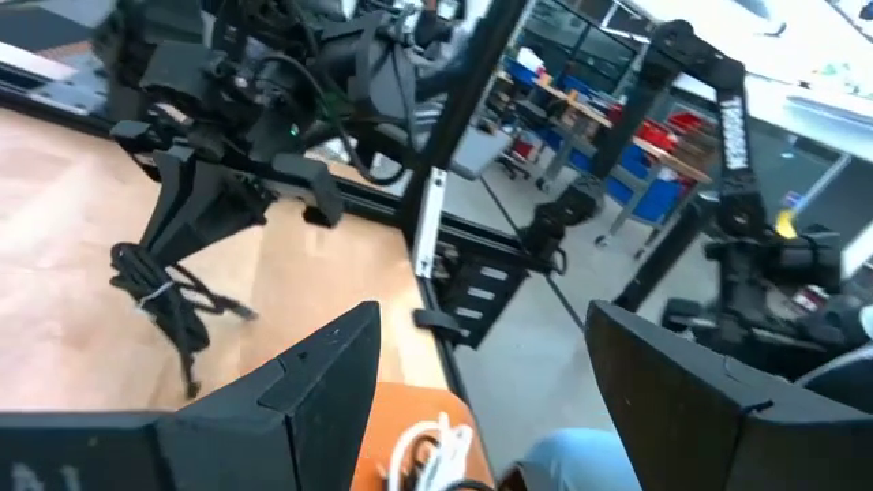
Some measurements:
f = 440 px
In this image, the coil located at 154,295 sits on the gripper's left.
Projected onto the approach axis, the distance from the fingertips to the coil located at 154,295 comes to 12.1 cm.
